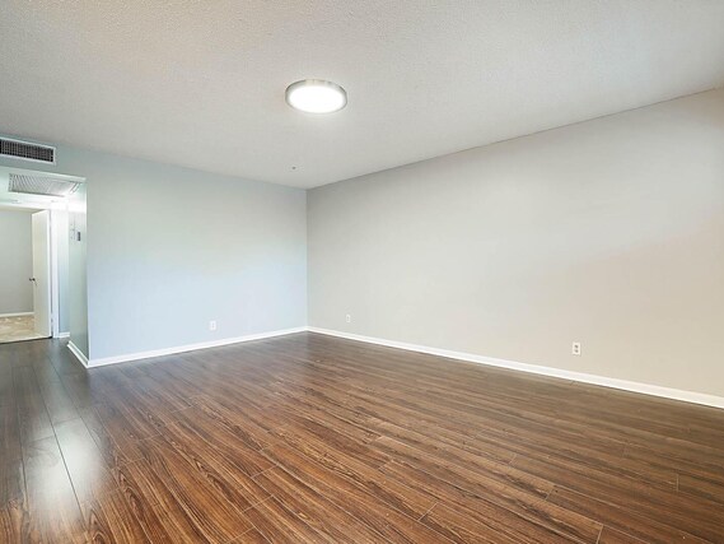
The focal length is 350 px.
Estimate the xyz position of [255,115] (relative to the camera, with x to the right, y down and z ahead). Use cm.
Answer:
(-95, -140, 311)

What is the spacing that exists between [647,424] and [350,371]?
2.56 metres

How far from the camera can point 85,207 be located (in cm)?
407

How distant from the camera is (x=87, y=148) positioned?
12.9 ft

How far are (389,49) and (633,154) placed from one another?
2.45m

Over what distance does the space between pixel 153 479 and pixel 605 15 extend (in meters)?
3.53

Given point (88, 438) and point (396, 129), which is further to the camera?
point (396, 129)

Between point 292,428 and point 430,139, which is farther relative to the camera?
point 430,139

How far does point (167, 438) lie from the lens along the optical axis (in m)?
2.35

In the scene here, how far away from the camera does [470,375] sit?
144 inches

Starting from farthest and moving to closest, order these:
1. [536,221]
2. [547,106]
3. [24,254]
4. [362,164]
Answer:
[24,254], [362,164], [536,221], [547,106]

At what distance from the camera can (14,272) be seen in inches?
322

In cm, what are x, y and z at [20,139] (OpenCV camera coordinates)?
(-344, -133, 354)

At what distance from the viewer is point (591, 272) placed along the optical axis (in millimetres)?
3312

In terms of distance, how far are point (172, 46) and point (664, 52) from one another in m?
3.12

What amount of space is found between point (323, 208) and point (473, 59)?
12.9ft

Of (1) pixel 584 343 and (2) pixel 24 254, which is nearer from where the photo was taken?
(1) pixel 584 343

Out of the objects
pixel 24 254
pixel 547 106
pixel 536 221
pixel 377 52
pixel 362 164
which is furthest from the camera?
pixel 24 254

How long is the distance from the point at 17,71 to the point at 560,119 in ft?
14.1

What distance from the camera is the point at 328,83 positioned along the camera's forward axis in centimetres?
256

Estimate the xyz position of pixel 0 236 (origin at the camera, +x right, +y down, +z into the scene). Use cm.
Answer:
(-826, -82, 804)

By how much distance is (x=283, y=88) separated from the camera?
2649 mm

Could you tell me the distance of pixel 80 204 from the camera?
4.37 m
